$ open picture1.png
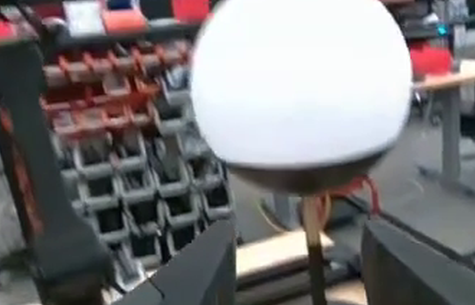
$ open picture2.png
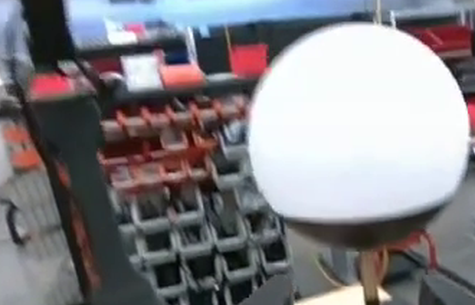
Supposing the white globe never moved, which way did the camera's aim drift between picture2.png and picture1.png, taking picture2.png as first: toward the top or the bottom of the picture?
The bottom
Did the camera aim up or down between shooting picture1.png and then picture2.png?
Up
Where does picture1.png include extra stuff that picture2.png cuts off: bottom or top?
Bottom
